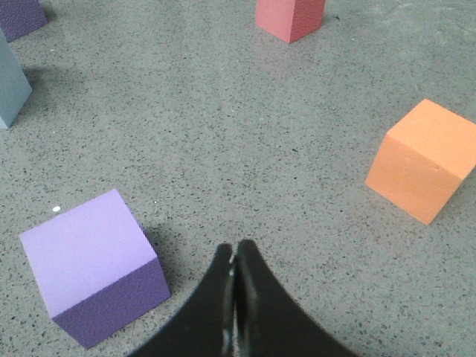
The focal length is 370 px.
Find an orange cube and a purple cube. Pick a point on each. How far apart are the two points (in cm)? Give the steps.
Orange cube: at (425, 158), depth ≈ 26.2 cm
Purple cube: at (94, 263), depth ≈ 20.8 cm
Difference in the image plane ≈ 22.3 cm
Depth difference = 26.2 − 20.8 = 5.4 cm
Straight-line distance = √(difference in the image plane² + depth difference²) = √(22.3² + 5.4²) = 22.9 cm
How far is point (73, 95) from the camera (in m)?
0.392
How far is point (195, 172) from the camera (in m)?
0.328
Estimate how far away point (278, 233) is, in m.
0.290
